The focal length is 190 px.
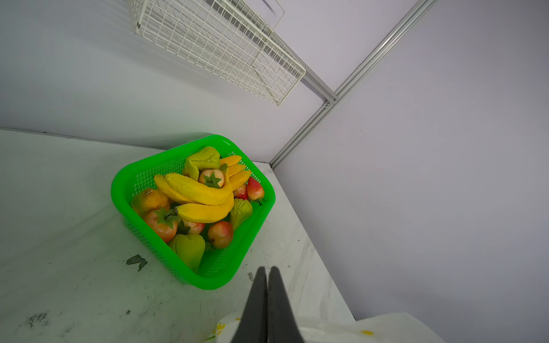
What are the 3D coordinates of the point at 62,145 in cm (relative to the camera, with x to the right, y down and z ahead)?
(-41.4, -4.4, 38.5)

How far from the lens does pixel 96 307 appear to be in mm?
285

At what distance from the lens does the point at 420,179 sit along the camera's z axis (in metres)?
0.616

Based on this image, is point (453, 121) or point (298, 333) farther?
point (453, 121)

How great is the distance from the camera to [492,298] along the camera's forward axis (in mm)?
512

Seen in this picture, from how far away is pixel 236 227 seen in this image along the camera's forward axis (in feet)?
1.691

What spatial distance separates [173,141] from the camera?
0.572 metres

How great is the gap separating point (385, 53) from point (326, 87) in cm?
24.1

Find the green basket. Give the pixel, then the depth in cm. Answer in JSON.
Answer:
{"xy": [124, 183], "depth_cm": 32.8}

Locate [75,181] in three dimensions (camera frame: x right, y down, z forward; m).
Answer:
(-0.364, 0.022, 0.363)

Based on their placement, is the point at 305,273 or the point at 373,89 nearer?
the point at 305,273

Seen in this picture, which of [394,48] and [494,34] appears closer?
[494,34]

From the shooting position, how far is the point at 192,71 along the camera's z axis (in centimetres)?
44.8

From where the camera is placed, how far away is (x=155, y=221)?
335 millimetres

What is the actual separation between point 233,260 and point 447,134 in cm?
69.0

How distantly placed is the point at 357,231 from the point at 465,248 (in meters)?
0.287

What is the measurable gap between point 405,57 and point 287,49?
1.472 feet

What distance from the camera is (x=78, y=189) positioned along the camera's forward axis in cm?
35.8
